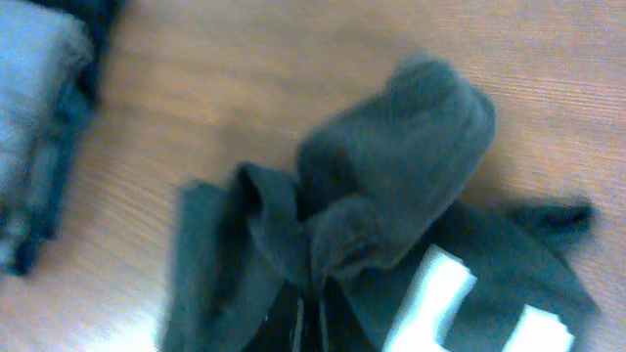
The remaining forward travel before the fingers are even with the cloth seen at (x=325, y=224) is 7.1 cm.
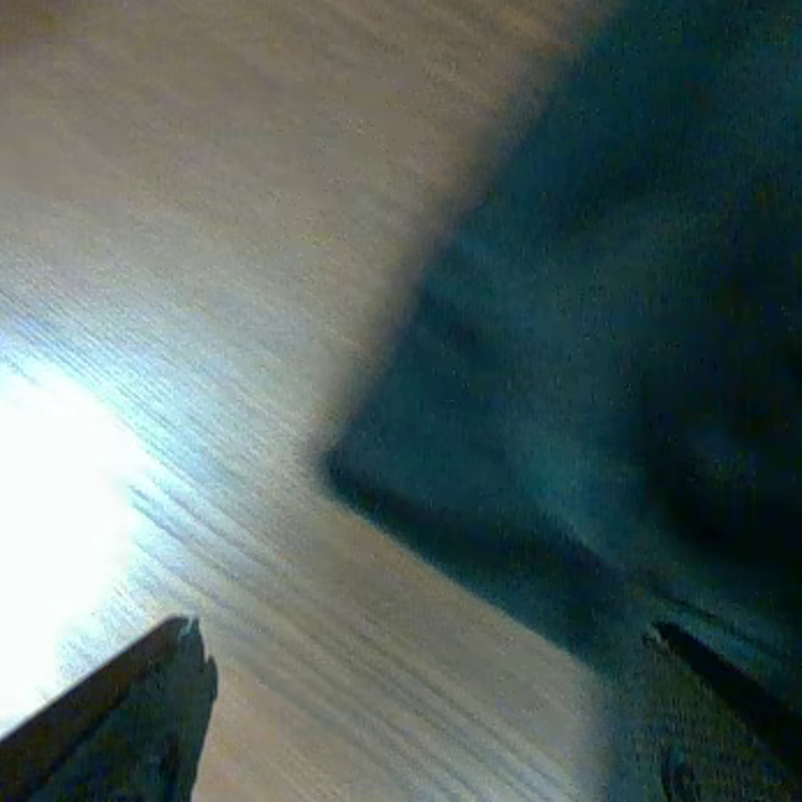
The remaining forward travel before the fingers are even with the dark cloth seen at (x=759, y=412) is 8.3 cm.
